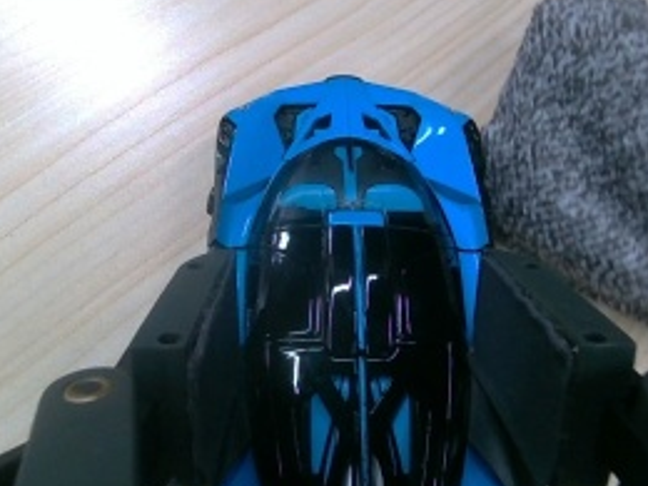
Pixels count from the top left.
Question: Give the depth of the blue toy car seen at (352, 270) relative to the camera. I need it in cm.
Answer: Approximately 9.5 centimeters

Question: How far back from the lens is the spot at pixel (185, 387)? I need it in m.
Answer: Approximately 0.067 meters

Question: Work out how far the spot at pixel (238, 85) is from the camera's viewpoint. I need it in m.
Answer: Approximately 0.178 meters

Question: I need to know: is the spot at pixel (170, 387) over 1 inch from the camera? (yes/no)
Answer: Yes

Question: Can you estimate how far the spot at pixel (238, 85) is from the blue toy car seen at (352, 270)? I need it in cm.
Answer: Approximately 10.6 centimeters

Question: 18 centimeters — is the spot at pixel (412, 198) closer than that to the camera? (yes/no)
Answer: Yes

